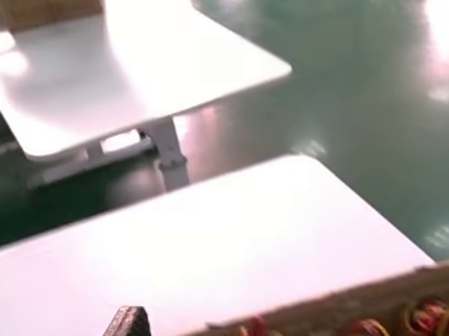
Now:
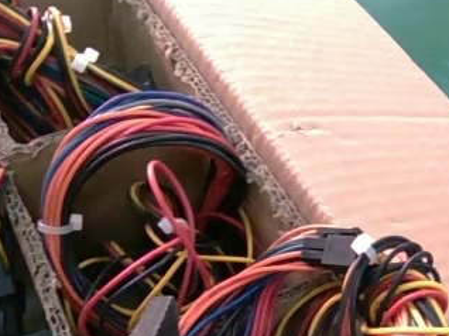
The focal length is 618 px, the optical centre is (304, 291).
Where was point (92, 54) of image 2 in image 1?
out of view
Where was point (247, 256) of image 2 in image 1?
out of view
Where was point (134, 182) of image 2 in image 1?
out of view
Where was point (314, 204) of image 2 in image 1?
out of view
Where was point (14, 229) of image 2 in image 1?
out of view
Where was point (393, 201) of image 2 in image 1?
out of view
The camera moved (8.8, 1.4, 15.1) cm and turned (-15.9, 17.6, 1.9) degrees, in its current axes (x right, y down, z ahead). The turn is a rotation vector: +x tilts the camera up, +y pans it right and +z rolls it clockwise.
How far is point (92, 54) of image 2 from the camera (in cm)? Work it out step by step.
Same point in image 1: out of view, so can't triangulate
Depth: about 22.9 cm
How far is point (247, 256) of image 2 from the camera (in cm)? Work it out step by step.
Same point in image 1: out of view, so can't triangulate
Depth: about 24.9 cm
